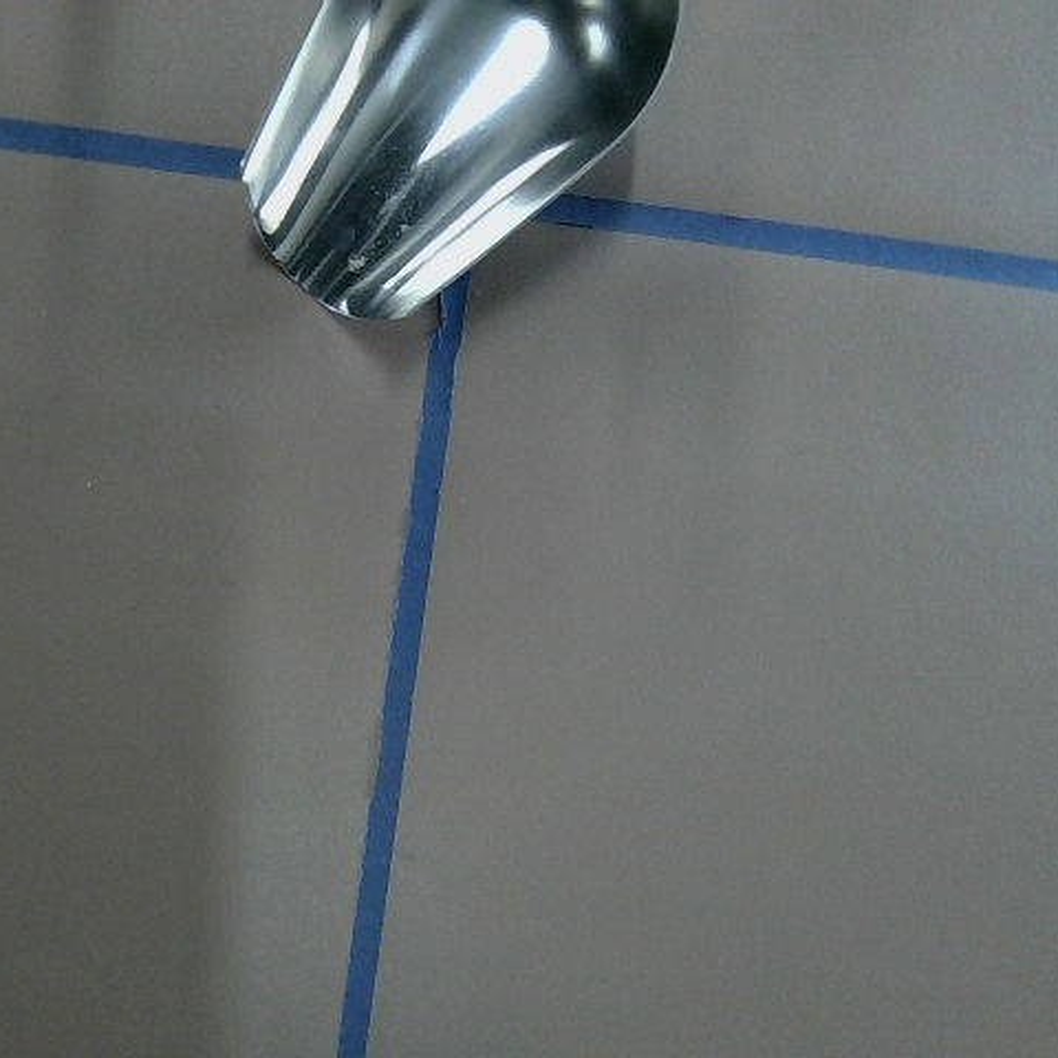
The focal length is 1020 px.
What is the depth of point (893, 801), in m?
0.354
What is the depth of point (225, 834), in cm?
35.0
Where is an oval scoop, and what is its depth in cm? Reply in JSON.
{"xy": [428, 122], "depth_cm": 31.0}
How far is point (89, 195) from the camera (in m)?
0.331
